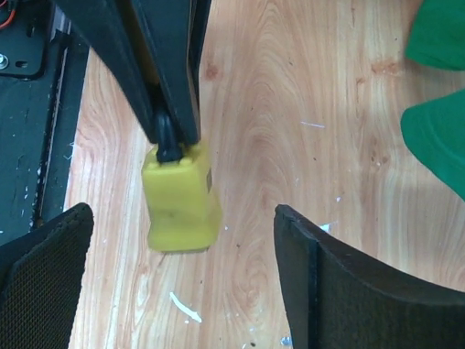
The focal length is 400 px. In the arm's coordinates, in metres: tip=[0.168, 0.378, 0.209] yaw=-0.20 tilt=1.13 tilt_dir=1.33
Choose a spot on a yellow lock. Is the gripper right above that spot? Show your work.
Yellow lock: at (179, 194)
Spot straight below the gripper: (183, 214)
Offset right in the image ≈ -0.002 m
Offset up in the image ≈ 0.007 m
Image right, in the arm's axes = (cos(yaw), sin(yaw)) = (cos(-0.20), sin(-0.20)) = (0.980, -0.199)
Image up, in the arm's axes = (-sin(yaw), cos(yaw)) = (0.199, 0.980)
Move = offset right × image right + offset up × image up = -0.002 × (0.980, -0.199) + 0.007 × (0.199, 0.980) = (-0.001, 0.007) m
Target = tip + move = (0.168, 0.378) + (-0.001, 0.007) = (0.167, 0.385) m
Distance to move = √((-0.001)² + 0.007²) = 0.007 m
Lined up (within 0.02 m)? 0.007 < 0.02, so yes
